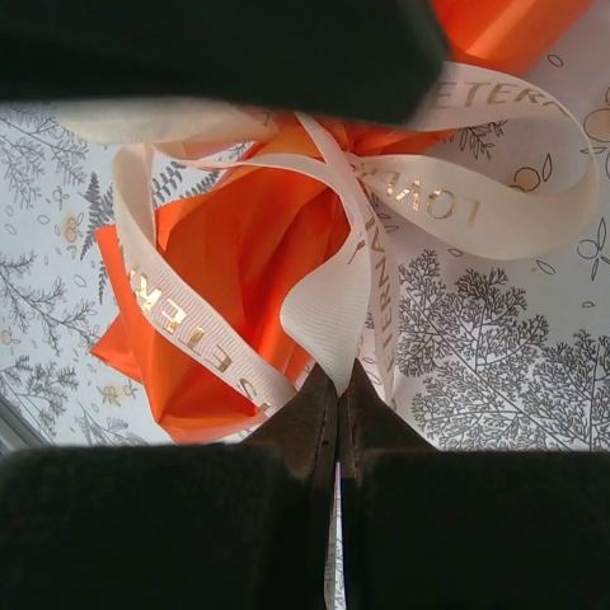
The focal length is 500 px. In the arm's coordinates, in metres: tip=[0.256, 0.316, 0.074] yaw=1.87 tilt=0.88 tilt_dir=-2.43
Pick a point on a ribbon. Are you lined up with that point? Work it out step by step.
Ribbon: pixel (319, 311)
Where the gripper would land if it went straight down: (408, 339)
Offset right in the image: about 0.009 m, ignoring height (the point only appears left of the landing spot because of the viewpoint)
Offset up in the image: about 0.020 m
Image right, in the arm's axes = (cos(yaw), sin(yaw)) = (cos(1.87), sin(1.87)) = (-0.295, 0.956)
Image up, in the arm's axes = (-sin(yaw), cos(yaw)) = (-0.956, -0.295)
Move = offset right * image right + offset up * image up = 0.009 * (-0.295, 0.956) + 0.020 * (-0.956, -0.295) = (-0.022, 0.003) m
New position = tip + move = (0.256, 0.316) + (-0.022, 0.003) = (0.234, 0.319) m
Length of the move = sqrt((-0.022)^2 + 0.003^2) = 0.022 m
Lined up (within 0.02 m)? 0.022 >= 0.02, so no
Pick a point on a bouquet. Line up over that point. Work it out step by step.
Bouquet: pixel (230, 254)
Where the gripper would land if it went straight down: (408, 339)
Offset right in the image: about -0.034 m
Offset up in the image: about 0.033 m
Image right, in the arm's axes = (cos(yaw), sin(yaw)) = (cos(1.87), sin(1.87)) = (-0.295, 0.956)
Image up, in the arm's axes = (-sin(yaw), cos(yaw)) = (-0.956, -0.295)
Move = offset right * image right + offset up * image up = -0.034 * (-0.295, 0.956) + 0.033 * (-0.956, -0.295) = (-0.022, -0.042) m
New position = tip + move = (0.256, 0.316) + (-0.022, -0.042) = (0.234, 0.274) m
Length of the move = sqrt((-0.022)^2 + (-0.042)^2) = 0.047 m
Already lined up (within 0.02 m)? 0.047 >= 0.02, so no
